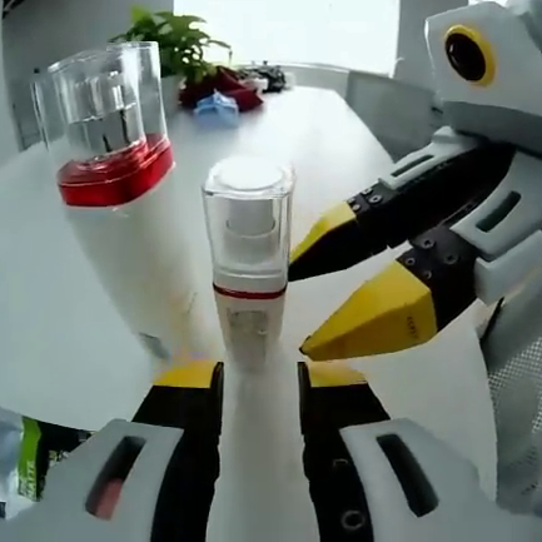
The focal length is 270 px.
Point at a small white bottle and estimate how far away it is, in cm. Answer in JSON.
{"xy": [247, 190], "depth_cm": 7.6}
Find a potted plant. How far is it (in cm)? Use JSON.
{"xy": [183, 41], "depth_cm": 54.6}
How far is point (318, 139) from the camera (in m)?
0.49
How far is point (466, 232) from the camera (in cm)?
7.5
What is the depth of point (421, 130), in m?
1.05
